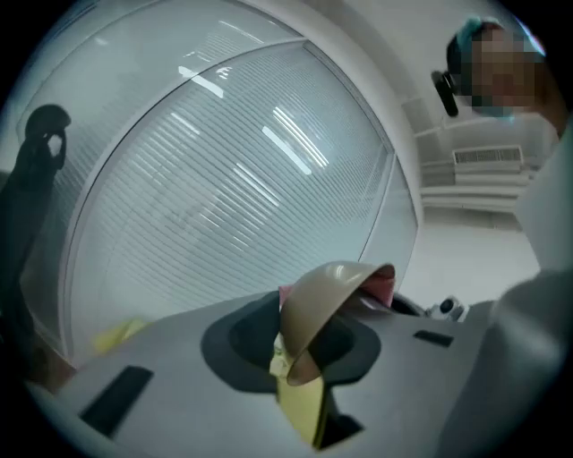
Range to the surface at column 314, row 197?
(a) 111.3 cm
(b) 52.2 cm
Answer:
b
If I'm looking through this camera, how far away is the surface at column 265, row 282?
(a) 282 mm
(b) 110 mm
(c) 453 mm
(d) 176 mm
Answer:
c
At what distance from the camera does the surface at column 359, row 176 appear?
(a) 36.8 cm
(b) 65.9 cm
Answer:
b
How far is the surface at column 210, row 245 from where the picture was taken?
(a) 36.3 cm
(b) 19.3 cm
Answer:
a
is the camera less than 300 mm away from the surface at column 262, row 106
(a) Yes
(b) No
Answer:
b
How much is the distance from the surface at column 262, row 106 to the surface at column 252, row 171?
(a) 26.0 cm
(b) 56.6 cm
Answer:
a
